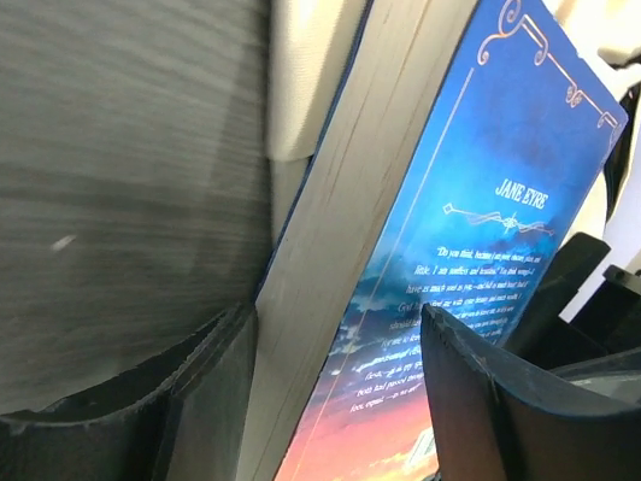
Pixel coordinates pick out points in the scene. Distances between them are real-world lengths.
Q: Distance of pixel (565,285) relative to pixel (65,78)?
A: 25.9 centimetres
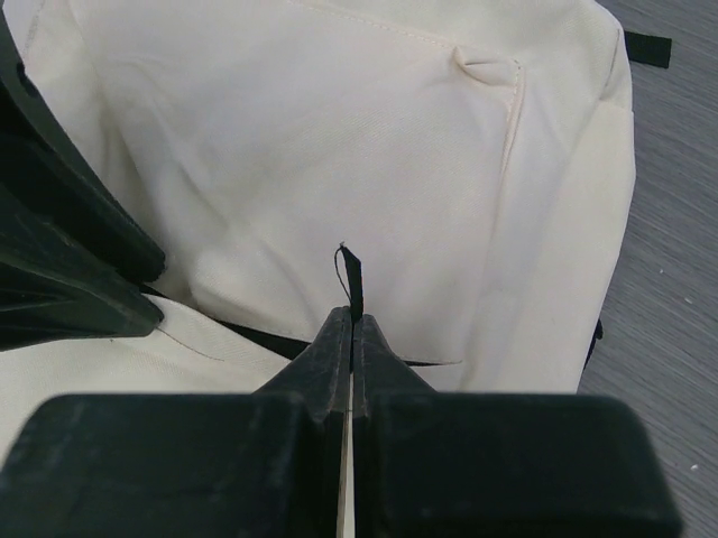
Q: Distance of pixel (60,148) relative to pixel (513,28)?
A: 21.4 centimetres
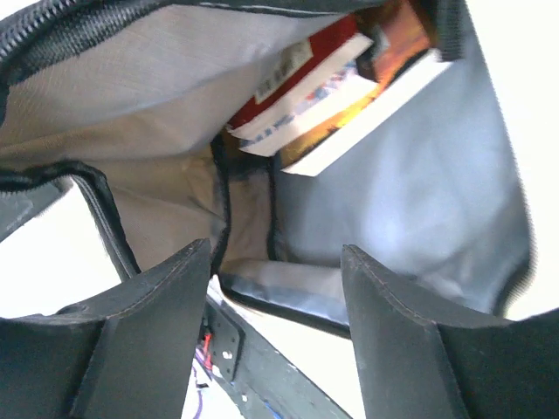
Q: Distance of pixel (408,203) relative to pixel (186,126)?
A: 15.2 centimetres
